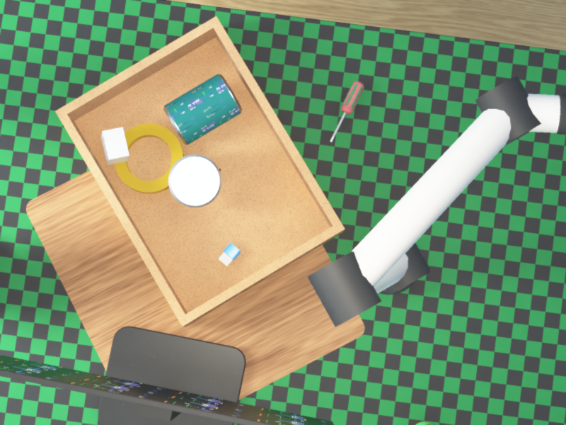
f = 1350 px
<question>Estimate the distance from the camera to the can at (194, 180). Tell me briefly.</question>
<answer>7.1 feet.</answer>
<question>Work out how far the block at (114, 146) is from the can at (194, 180). Tell me briefly.</question>
<answer>Close to 0.5 feet.</answer>
<question>What's the length of the vector from pixel (80, 112) to the screwdriver at (349, 103)? Tell me briefly.</question>
<answer>They're about 1.4 feet apart.</answer>
<question>Depth of the block at (114, 146) from the viewer? Tell me briefly.</question>
<answer>7.1 feet, roughly.</answer>
<question>How far into the scene is pixel (110, 367), counting from the camera? Tell me briefly.</question>
<answer>7.2 feet.</answer>
<question>Can you tell how far the screwdriver at (349, 103) is from the camera? Tell me briefly.</question>
<answer>Somewhere near 7.3 feet.</answer>
<question>Range to pixel (80, 112)? Tell me briefly.</question>
<answer>Somewhere near 7.2 feet.</answer>
